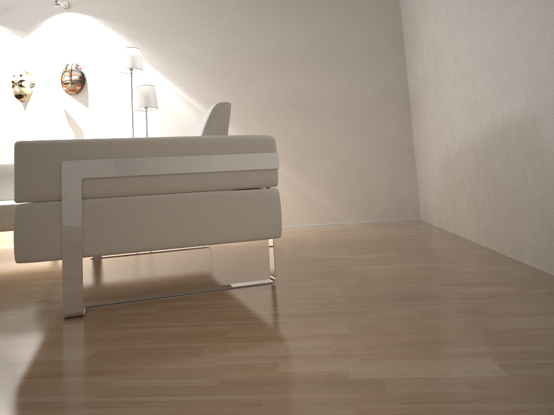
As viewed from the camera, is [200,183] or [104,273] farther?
[104,273]

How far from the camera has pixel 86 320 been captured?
5.14 feet

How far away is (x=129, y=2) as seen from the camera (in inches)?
181

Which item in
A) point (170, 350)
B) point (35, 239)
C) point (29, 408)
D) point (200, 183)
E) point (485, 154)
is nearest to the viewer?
point (29, 408)

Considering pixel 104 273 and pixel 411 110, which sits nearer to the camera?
pixel 104 273

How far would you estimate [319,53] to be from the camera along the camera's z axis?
4.39 meters

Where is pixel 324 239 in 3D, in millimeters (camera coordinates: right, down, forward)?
(323, 213, 3305)

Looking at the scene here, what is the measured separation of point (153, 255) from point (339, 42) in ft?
8.64

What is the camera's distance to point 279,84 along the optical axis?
14.6 feet

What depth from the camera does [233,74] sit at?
450cm

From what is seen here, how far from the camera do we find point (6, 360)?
123cm

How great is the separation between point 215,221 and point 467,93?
1605 mm

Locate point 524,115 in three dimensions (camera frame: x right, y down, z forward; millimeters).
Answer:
(957, -353, 1813)

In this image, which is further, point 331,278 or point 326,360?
point 331,278

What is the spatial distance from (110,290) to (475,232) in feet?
6.24

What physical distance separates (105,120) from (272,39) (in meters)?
1.85

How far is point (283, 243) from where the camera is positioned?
128 inches

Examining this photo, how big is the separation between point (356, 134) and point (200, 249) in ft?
6.36

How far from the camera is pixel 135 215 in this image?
1651mm

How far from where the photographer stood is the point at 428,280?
1.82 meters

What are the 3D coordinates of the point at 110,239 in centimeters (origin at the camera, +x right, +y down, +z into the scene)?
(-55, 10, 163)

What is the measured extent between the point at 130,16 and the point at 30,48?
1.11m

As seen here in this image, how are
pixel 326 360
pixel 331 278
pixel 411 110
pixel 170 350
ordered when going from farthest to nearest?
pixel 411 110, pixel 331 278, pixel 170 350, pixel 326 360
